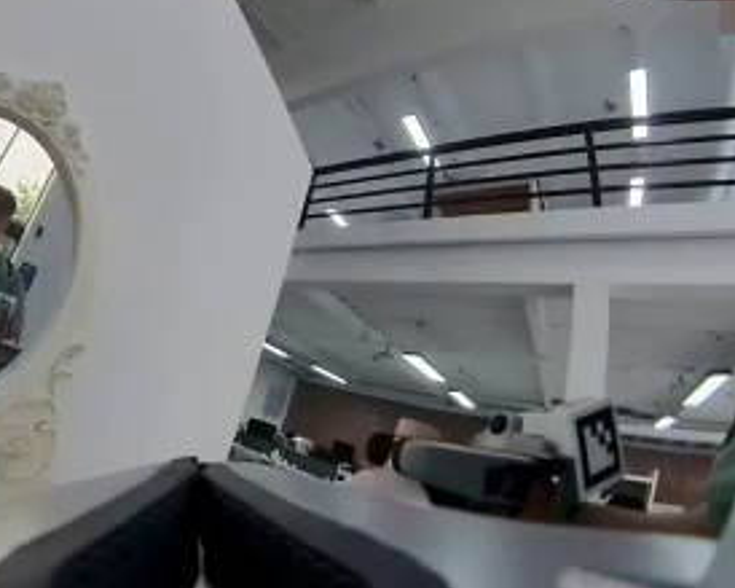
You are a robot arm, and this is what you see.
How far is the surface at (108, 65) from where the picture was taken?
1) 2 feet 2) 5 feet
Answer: 1
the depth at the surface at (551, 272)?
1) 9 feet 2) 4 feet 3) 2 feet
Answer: 1
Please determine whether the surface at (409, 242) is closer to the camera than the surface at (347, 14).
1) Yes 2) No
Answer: 1
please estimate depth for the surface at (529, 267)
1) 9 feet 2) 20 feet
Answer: 1
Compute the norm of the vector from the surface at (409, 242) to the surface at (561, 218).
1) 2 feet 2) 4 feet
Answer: 2
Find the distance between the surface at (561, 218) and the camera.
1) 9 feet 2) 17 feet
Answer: 1
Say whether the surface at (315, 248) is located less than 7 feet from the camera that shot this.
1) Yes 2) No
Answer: 2
